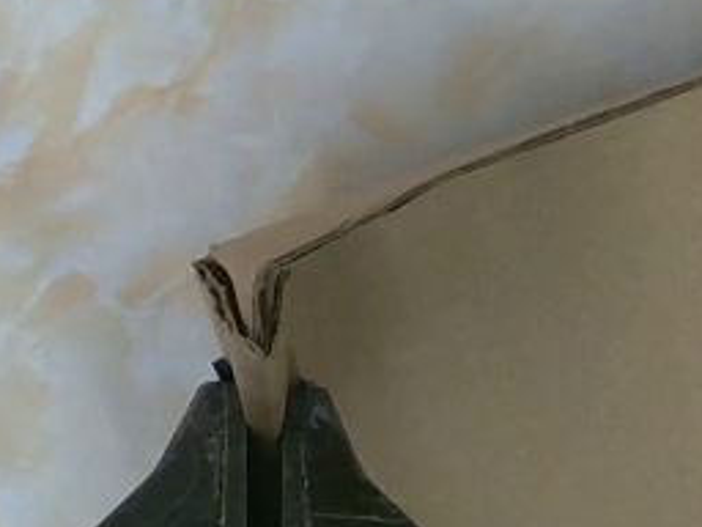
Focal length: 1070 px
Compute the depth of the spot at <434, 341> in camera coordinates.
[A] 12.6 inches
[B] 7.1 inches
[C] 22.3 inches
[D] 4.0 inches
[B] 7.1 inches
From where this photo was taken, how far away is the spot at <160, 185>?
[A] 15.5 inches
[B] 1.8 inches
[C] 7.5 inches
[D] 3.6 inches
[C] 7.5 inches
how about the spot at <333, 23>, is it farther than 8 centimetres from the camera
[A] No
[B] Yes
[B] Yes
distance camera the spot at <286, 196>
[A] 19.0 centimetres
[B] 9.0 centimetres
[A] 19.0 centimetres
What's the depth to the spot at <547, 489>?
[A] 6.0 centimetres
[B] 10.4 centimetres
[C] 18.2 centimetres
[C] 18.2 centimetres
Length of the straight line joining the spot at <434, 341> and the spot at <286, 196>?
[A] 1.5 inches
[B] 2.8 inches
[A] 1.5 inches
